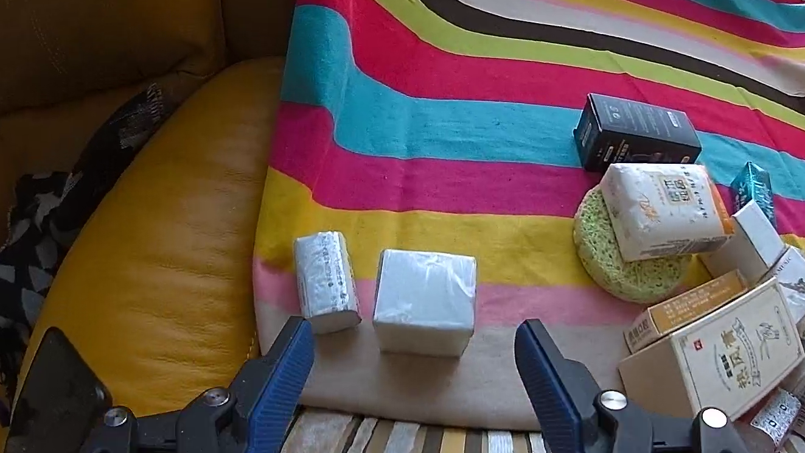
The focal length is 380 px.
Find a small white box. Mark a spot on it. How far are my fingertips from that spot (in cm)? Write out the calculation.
Where the fingertips would meet: pixel (411, 323), depth: about 13.1 cm
Small white box: pixel (424, 291), depth: about 14.7 cm
Forward = object depth - fingertip depth = 14.7 - 13.1 = 1.6 cm
Right of the fingertips: about 0.5 cm
Down from the fingertips: about -0.9 cm
Total distance = sqrt(forward^2 + right^2 + down^2) = sqrt(1.6^2 + 0.5^2 + (-0.9)^2) = 1.9 cm
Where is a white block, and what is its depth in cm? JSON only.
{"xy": [326, 282], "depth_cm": 17.1}
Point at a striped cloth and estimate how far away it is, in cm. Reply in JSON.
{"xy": [461, 16], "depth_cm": 33.3}
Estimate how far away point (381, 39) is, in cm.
26.5
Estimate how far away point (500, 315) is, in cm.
18.5
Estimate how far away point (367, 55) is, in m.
0.26
